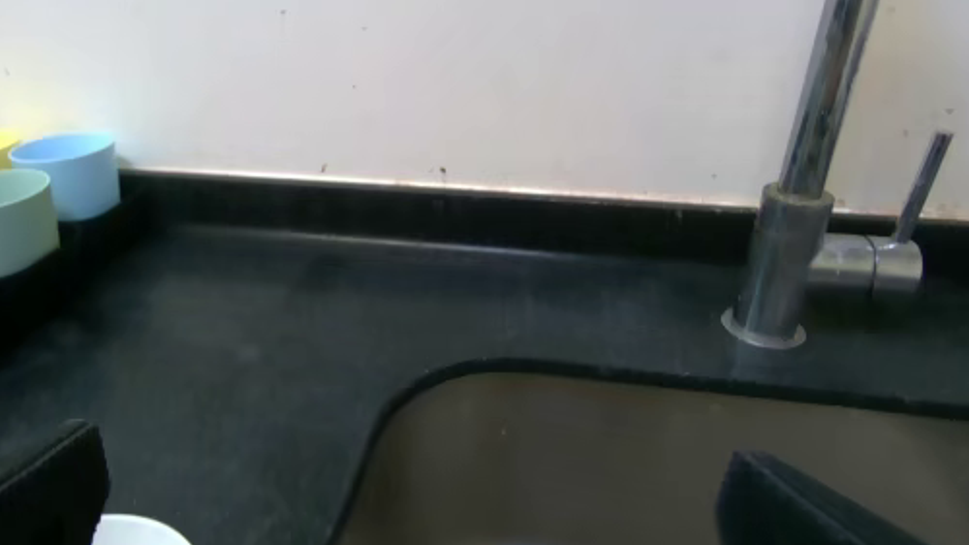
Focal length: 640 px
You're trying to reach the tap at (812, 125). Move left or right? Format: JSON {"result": "right"}
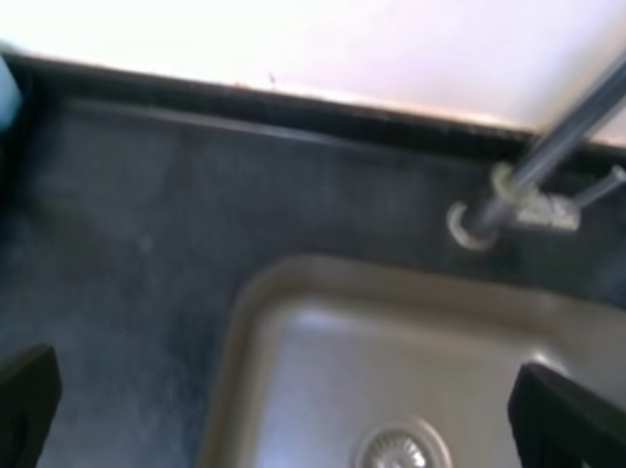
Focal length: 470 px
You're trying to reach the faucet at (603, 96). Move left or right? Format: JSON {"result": "right"}
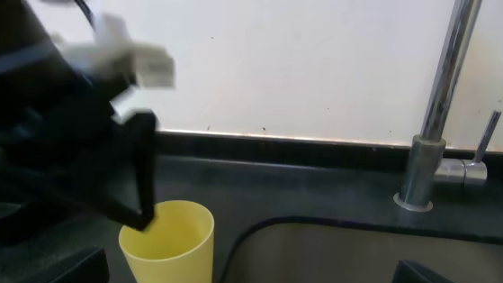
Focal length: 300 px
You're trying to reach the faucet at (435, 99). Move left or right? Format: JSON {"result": "right"}
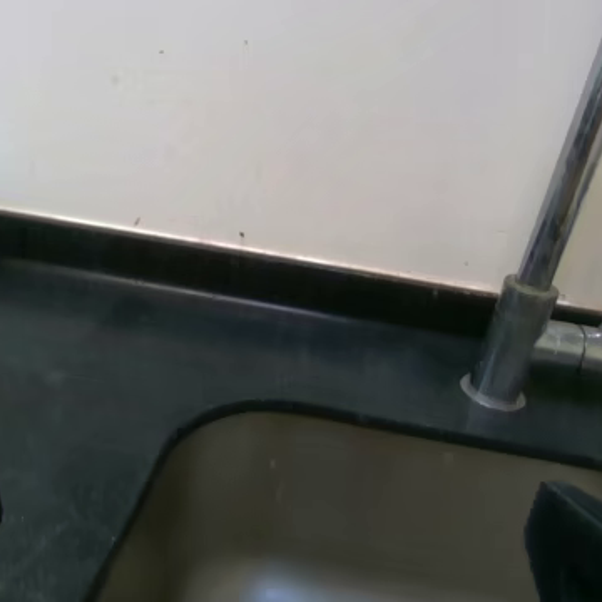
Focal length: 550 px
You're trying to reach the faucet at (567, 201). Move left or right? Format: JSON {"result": "right"}
